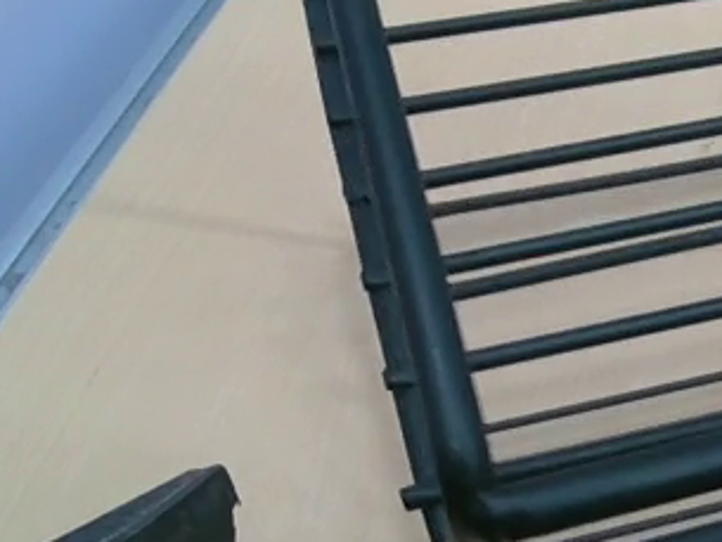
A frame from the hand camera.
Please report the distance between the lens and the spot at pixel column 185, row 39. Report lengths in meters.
0.464 meters
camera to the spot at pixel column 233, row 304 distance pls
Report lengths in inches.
12.5 inches
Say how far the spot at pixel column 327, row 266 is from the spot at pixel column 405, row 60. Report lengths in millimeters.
115 millimeters
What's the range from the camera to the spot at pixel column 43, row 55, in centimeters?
41.9 centimeters
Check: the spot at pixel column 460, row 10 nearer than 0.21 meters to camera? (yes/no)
no
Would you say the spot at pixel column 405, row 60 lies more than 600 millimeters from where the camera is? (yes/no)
no
